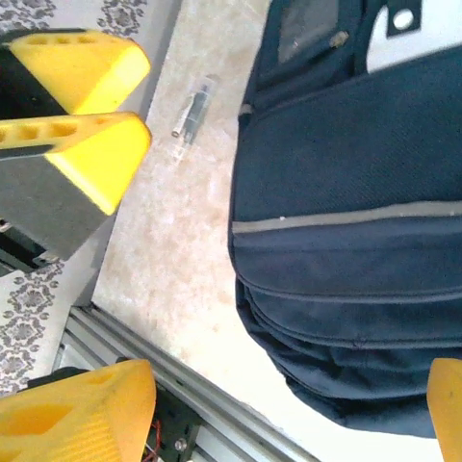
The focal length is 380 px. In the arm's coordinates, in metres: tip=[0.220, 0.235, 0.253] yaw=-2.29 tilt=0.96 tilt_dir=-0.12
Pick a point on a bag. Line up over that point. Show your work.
Bag: pixel (414, 221)
Spot straight below the gripper: (448, 363)
Offset right in the picture ~ -0.010 m
Offset up in the picture ~ 0.076 m
Picture right, in the arm's axes = (cos(yaw), sin(yaw)) = (cos(-2.29), sin(-2.29)) = (-0.659, -0.752)
Picture up, in the arm's axes = (-sin(yaw), cos(yaw)) = (0.752, -0.659)
Move = offset right * picture right + offset up * picture up = -0.010 * (-0.659, -0.752) + 0.076 * (0.752, -0.659) = (0.064, -0.043) m
New position = tip + move = (0.220, 0.235) + (0.064, -0.043) = (0.284, 0.192) m
Length of the move = sqrt(0.064**2 + (-0.043)**2) = 0.077 m
Lined up to begin with (within 0.02 m)? 0.077 >= 0.02, so no
